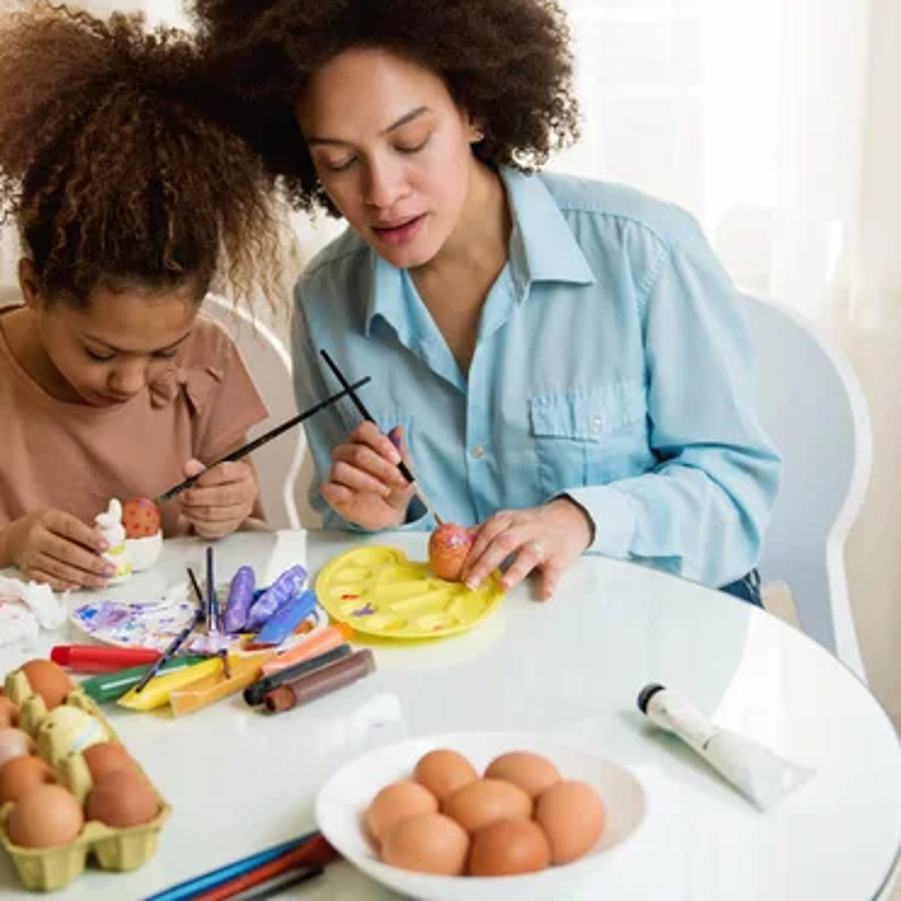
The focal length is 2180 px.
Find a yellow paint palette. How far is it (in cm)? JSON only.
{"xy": [401, 596], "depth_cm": 182.7}
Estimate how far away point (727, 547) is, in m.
2.030
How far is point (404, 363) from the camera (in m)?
2.153
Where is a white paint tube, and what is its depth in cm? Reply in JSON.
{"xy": [724, 749], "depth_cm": 154.7}
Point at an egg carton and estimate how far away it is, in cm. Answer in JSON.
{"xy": [71, 780], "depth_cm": 147.5}
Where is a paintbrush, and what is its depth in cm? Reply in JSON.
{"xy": [270, 435], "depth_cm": 200.0}
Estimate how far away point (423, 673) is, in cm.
170.1
